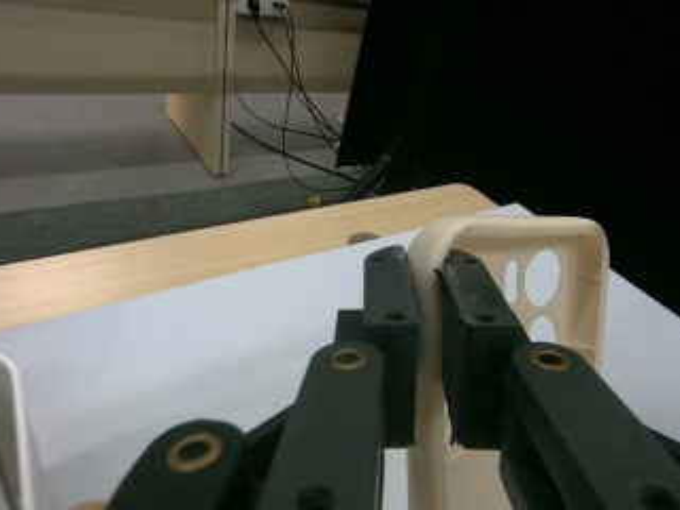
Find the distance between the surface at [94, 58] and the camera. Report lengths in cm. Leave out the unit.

142

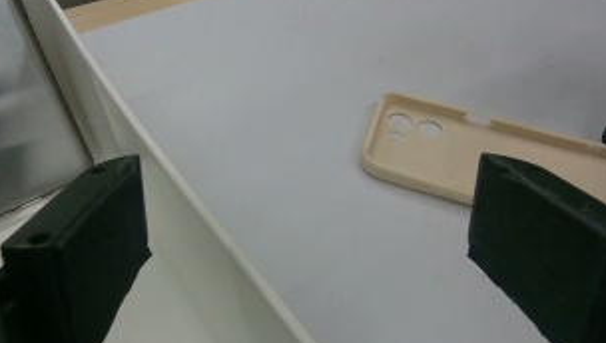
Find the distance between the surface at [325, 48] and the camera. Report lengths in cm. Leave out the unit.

38

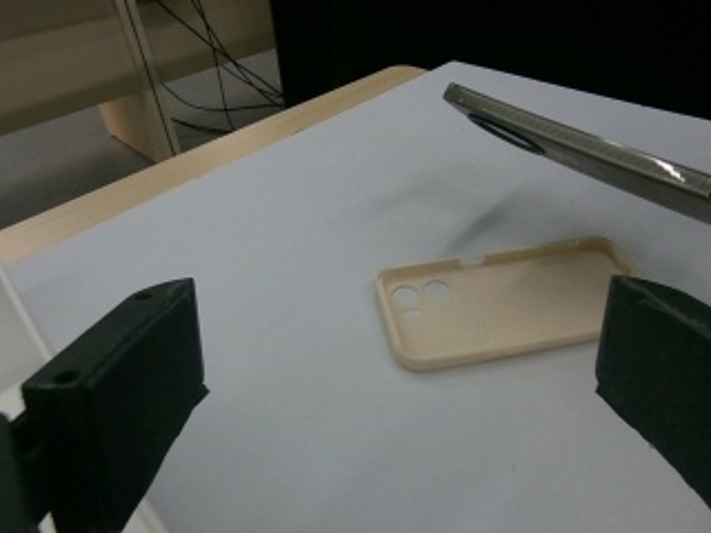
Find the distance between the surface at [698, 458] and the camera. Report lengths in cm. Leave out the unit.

7

